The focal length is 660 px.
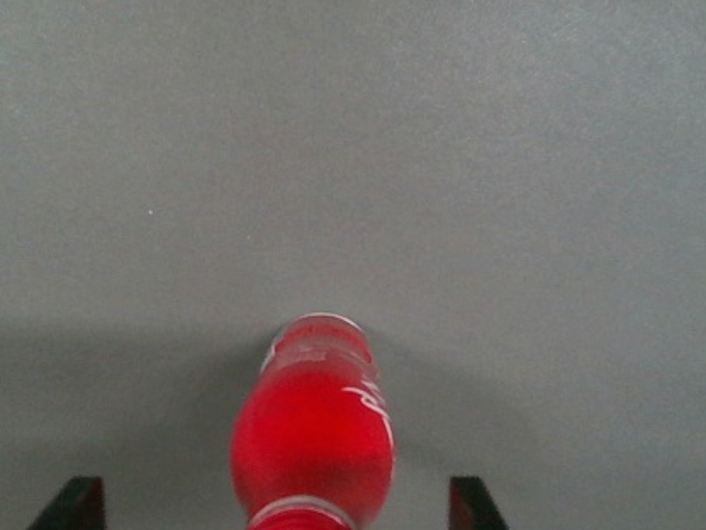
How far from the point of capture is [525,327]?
0.313 m

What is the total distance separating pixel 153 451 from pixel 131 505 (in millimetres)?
30

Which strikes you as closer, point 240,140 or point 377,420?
point 377,420

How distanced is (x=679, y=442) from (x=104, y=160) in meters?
0.304

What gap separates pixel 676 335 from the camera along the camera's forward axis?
0.317 m

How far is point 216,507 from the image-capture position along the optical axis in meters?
0.316

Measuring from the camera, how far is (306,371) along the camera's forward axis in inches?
8.05

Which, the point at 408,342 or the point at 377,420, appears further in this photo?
the point at 408,342

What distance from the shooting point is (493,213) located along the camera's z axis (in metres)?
0.307

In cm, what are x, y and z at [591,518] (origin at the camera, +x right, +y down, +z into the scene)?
(11.6, 12.4, 32.5)

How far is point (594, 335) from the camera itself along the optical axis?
31.5 cm

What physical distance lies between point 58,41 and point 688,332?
323 mm

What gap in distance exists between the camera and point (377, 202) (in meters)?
0.304

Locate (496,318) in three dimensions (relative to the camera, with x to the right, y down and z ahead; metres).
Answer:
(0.067, 0.025, 0.312)

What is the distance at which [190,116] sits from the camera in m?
0.296

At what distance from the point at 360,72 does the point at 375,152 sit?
0.120 feet

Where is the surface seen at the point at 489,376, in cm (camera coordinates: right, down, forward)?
(6.4, 5.3, 31.5)

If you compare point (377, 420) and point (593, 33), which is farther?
point (593, 33)

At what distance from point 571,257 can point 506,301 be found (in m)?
0.036

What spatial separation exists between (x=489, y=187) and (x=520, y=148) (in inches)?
0.88

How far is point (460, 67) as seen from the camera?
29.9cm
